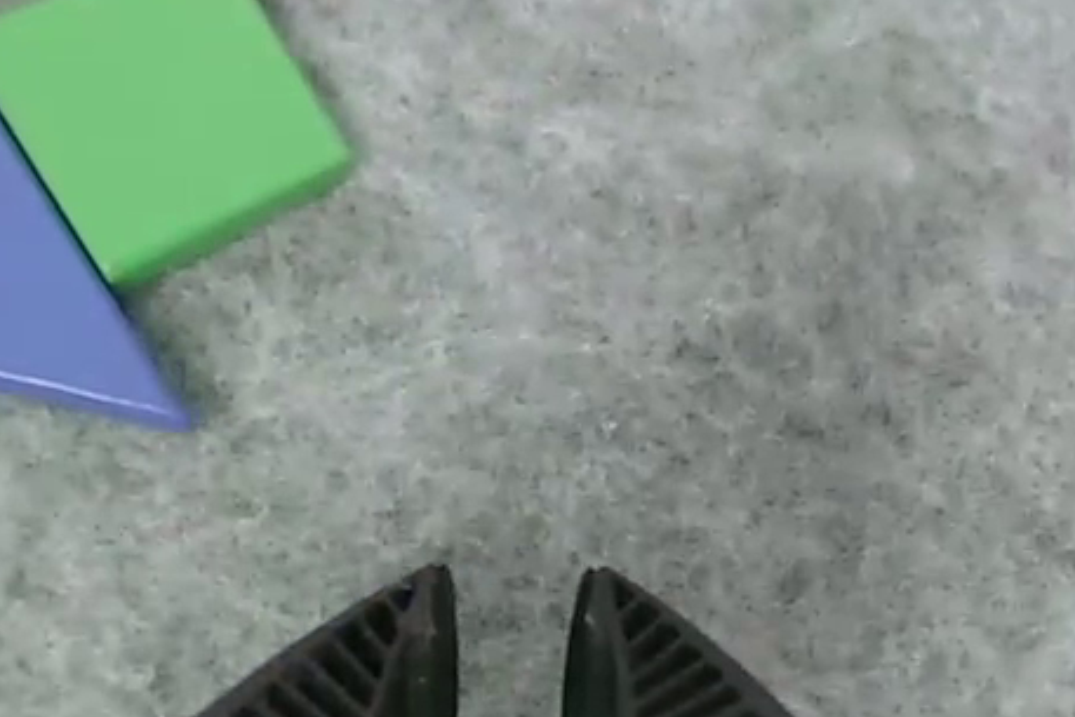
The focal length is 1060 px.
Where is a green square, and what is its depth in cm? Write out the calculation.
Pixel: (151, 104)
Opposite edges: (41, 175), (274, 29)
Apparent span = sqrt((274 - 41)^2 + (175 - 29)^2) = 275 px
Real span: about 3.5 cm
Depth = focal length * real span / apparent span = 1060 * 3.5 / 275 = 13.5 cm
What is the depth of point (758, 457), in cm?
15.8
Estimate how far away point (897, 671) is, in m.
0.159
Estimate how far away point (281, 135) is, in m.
0.138
